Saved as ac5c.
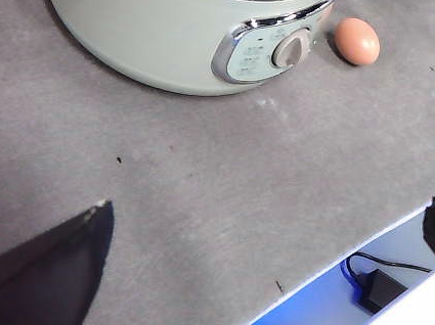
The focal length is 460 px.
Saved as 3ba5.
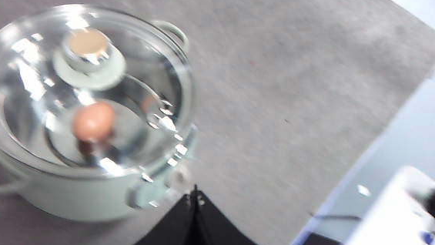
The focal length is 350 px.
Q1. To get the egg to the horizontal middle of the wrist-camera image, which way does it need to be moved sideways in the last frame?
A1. right

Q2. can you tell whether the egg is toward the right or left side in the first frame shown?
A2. right

